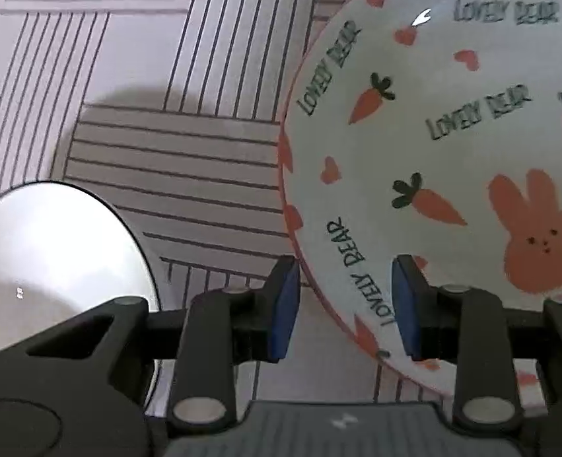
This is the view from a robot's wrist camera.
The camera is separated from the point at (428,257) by 20.0 centimeters.
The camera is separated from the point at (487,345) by 7.8 centimeters.
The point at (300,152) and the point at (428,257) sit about 6.9 centimeters from each other.
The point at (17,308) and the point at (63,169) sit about 8.3 centimeters from each other.
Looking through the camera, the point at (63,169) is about 26.2 centimeters away.
